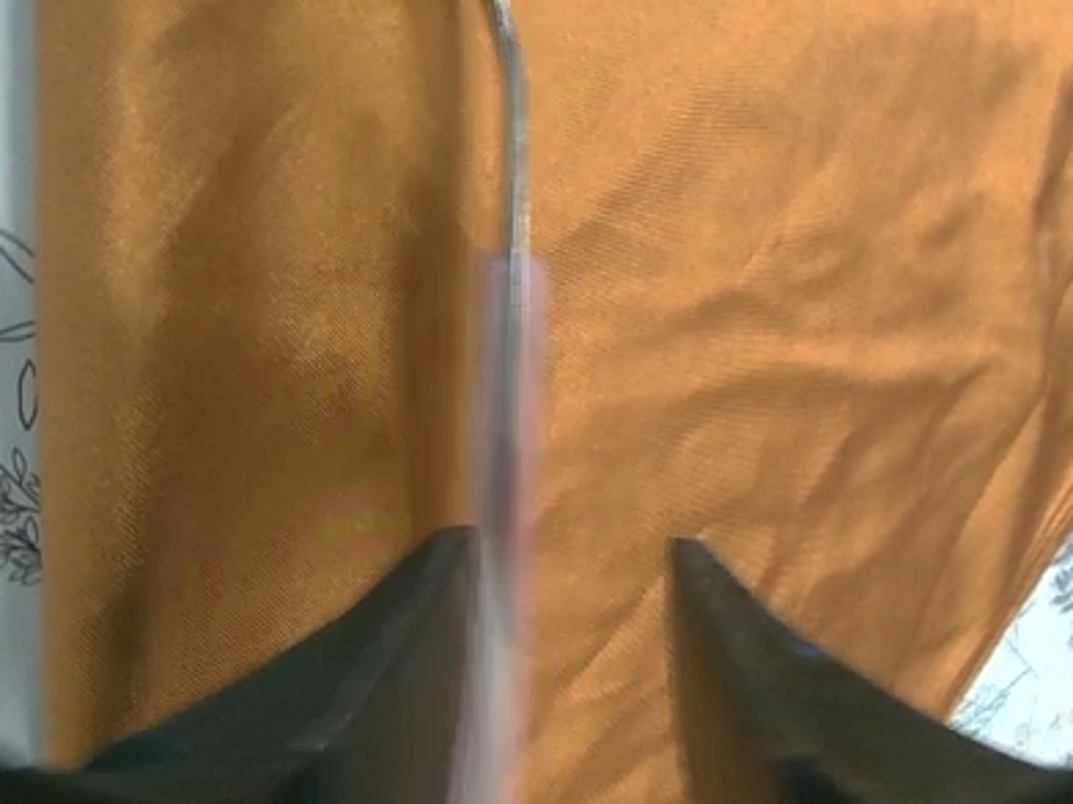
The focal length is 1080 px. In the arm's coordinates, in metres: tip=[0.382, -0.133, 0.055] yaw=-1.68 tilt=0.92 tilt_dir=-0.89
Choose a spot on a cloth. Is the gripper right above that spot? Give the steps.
Cloth: pixel (868, 314)
Where the gripper would land: (434, 505)
Offset right in the picture ~ 0.109 m
Offset up in the picture ~ 0.020 m
Picture right, in the arm's axes = (cos(yaw), sin(yaw)) = (cos(-1.68), sin(-1.68)) = (-0.109, -0.994)
Picture up, in the arm's axes = (-sin(yaw), cos(yaw)) = (0.994, -0.109)
Move = offset right * picture right + offset up * picture up = 0.109 * (-0.109, -0.994) + 0.020 * (0.994, -0.109) = (0.008, -0.111) m
Target = tip + move = (0.382, -0.133) + (0.008, -0.111) = (0.390, -0.244) m
Distance to move = sqrt(0.008**2 + (-0.111)**2) = 0.111 m
Lined up (within 0.02 m)? 0.111 >= 0.02, so no
